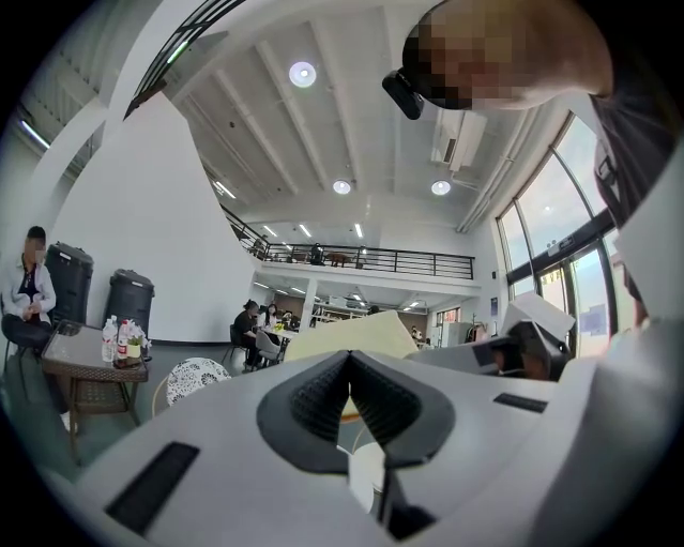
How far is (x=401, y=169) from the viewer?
4.514 metres

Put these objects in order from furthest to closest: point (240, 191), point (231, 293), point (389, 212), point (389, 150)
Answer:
point (240, 191)
point (389, 212)
point (389, 150)
point (231, 293)

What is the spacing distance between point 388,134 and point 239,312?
6205 mm

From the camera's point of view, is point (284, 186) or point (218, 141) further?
point (284, 186)

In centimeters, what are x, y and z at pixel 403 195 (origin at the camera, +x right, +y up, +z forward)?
(228.0, 293.3, 549.0)

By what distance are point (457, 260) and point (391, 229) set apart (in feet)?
8.189

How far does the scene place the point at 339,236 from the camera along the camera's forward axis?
6829 mm

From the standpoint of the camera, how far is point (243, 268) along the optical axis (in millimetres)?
3622

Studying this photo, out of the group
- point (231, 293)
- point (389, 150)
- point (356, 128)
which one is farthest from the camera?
point (389, 150)

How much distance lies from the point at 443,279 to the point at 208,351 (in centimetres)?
614.9

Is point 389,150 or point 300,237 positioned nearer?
point 389,150

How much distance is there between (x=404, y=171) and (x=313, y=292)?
4999 mm

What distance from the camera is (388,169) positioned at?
15.504ft

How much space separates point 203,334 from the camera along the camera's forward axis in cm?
255.7

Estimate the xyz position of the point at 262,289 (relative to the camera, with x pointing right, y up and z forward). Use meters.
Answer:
(-3.950, -0.805, 7.586)

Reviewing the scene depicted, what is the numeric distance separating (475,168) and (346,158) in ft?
13.159

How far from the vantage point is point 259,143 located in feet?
13.681

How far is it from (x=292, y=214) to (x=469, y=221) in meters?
6.532

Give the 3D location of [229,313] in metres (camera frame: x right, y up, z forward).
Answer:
(-2.573, -0.910, 3.225)

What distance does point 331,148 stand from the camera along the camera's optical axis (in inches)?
176.70

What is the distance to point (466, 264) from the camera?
4.541 meters

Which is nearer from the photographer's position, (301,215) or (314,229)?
(301,215)

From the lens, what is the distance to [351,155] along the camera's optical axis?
4.420 metres
